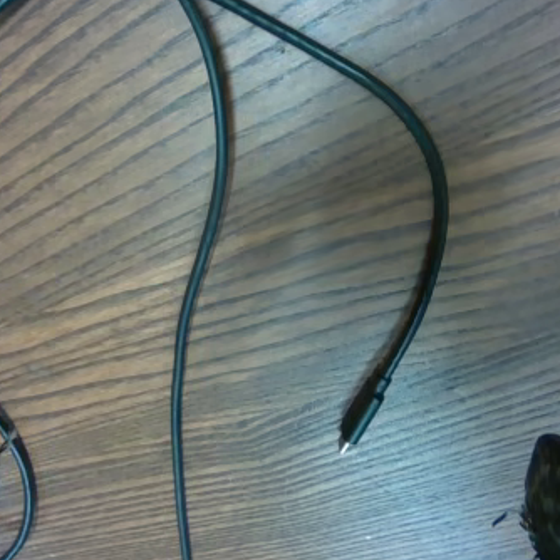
Along the direction of approach, how far does the small plug at <368, 399> lie ahead of the tips? Roughly is fine. Answer: 9 cm
Tell me the sideways offset of the small plug at <368, 399> relative to the end effector. Roughly is fine. Answer: 4 cm right
